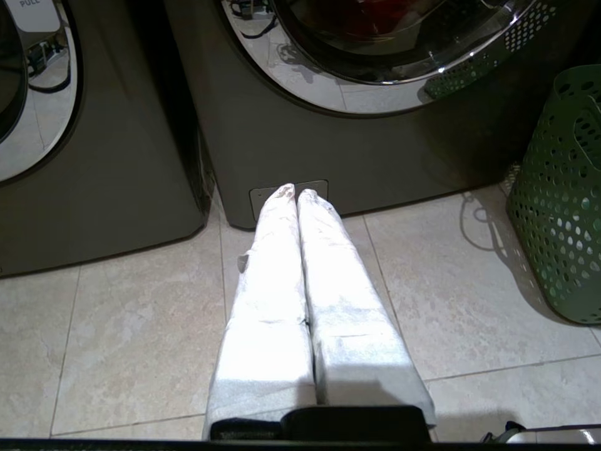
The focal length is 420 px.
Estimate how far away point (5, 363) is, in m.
0.841
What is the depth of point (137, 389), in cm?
77.2
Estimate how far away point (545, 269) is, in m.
0.740
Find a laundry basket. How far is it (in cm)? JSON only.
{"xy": [578, 206], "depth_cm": 62.5}
